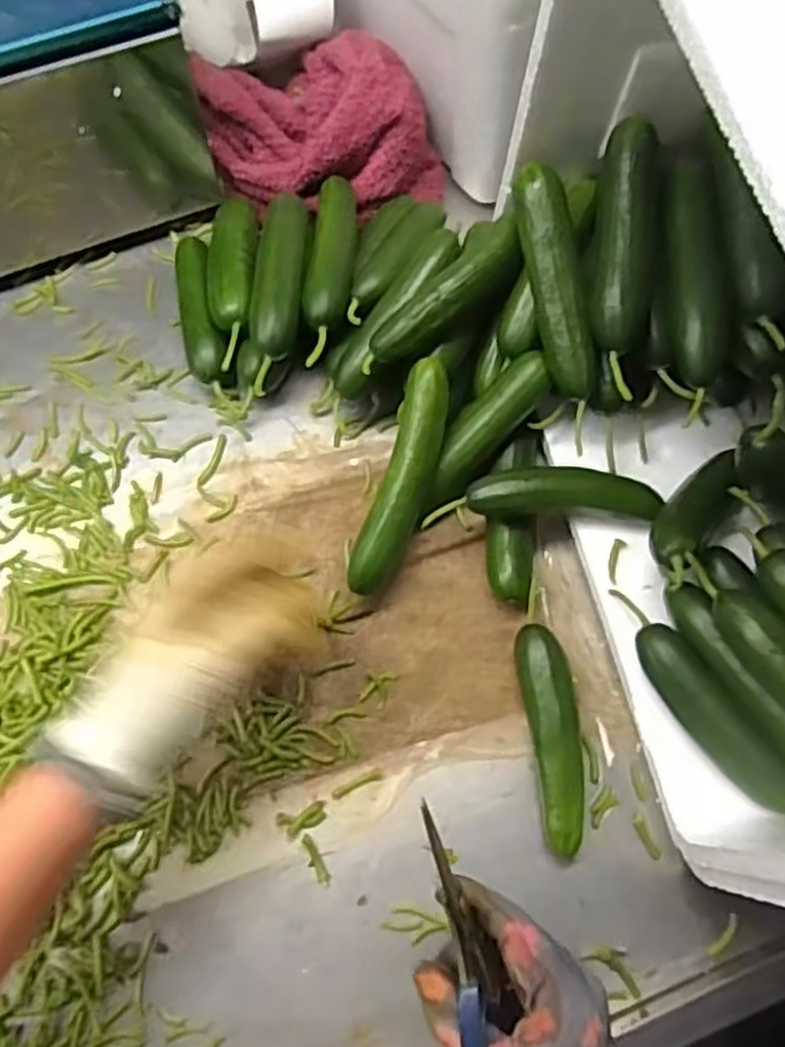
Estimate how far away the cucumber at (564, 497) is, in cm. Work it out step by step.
Endpoints: (465, 495), (663, 501)
Actual span ~ 12.4 cm
Span in pixels = sqrt((663 - 465)**2 + (501 - 495)**2) = 198 px
Focal length ~ 740 px
Distance = focal length * actual span / span in pixels = 740 * 12.4 / 198 = 46.3 cm
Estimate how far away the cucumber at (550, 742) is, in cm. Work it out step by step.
Endpoints: (536, 623), (574, 857)
Actual span ~ 14.1 cm
Span in pixels = sqrt((574 - 536)**2 + (857 - 623)**2) = 237 px
Distance = focal length * actual span / span in pixels = 740 * 14.1 / 237 = 44.0 cm
